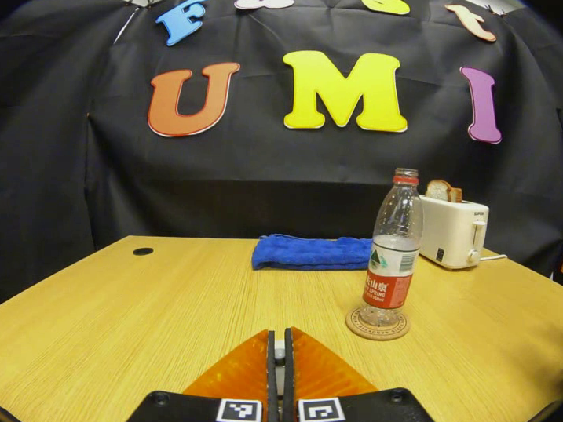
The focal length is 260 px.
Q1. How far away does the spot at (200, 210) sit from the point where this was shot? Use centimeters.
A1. 69.5

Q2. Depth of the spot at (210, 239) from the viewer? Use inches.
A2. 26.4

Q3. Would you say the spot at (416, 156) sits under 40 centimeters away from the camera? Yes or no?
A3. No

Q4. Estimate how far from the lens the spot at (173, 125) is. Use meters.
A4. 0.685

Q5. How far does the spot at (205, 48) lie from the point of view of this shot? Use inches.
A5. 26.7

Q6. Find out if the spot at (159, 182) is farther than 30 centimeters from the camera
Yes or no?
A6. Yes

